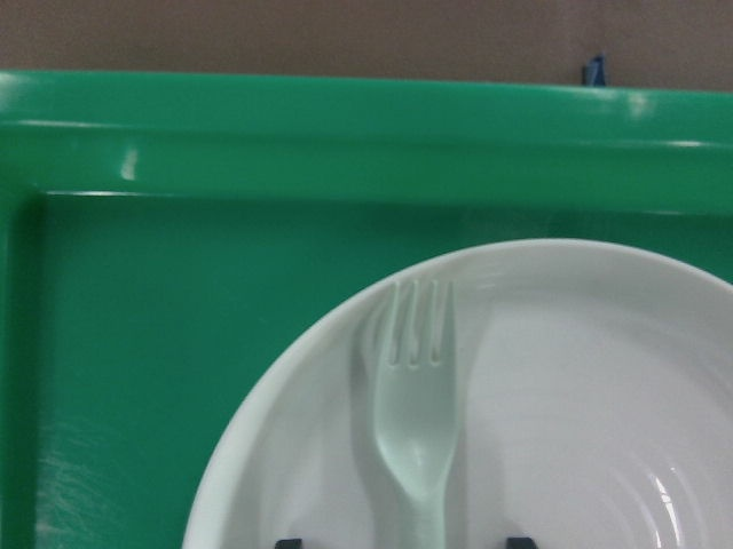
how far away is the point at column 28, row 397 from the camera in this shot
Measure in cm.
15.1
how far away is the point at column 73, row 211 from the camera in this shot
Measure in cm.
15.3
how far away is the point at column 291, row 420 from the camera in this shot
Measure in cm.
14.1
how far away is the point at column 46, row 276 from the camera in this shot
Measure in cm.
15.3
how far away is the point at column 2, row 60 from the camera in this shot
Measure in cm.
15.6
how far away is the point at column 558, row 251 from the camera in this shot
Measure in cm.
13.3
